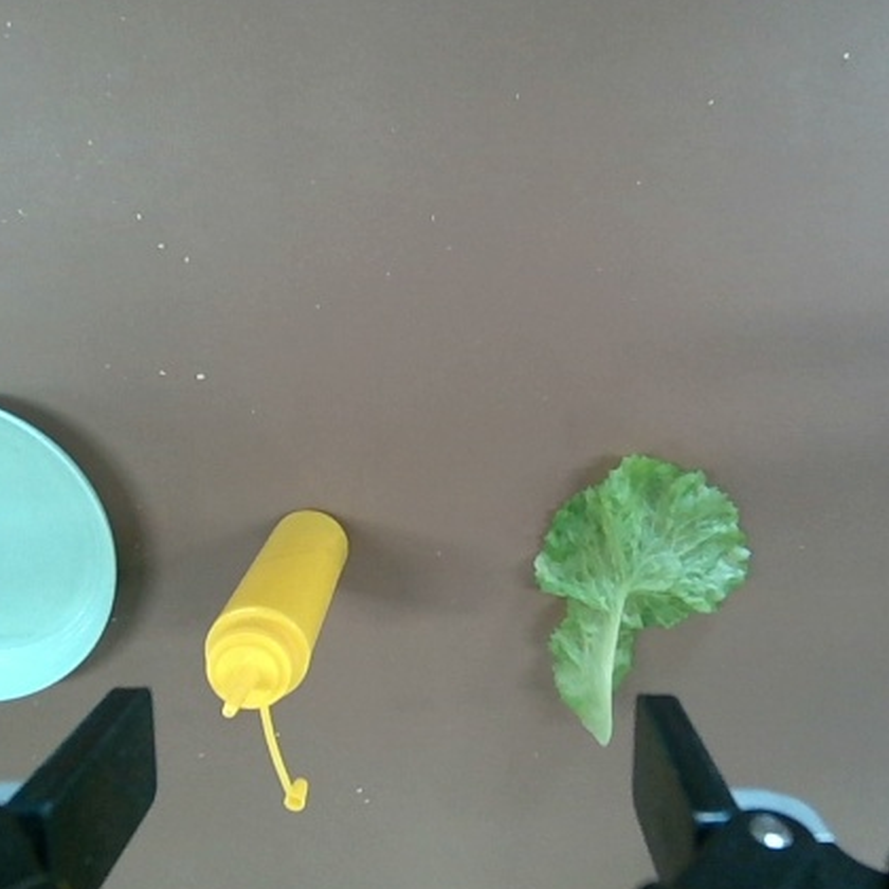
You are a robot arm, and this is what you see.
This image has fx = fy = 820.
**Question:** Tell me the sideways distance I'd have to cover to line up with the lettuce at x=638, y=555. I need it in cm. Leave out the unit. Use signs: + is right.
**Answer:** 12.0

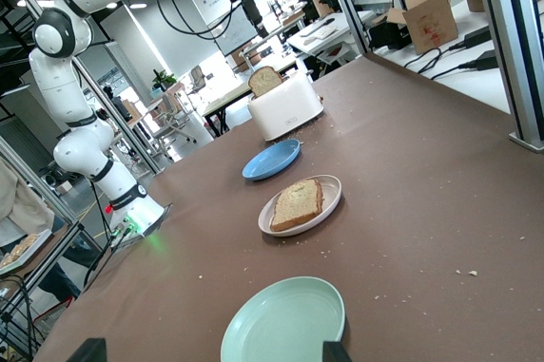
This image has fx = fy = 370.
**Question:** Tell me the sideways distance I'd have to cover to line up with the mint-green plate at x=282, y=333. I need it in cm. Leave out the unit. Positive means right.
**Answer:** 7.4

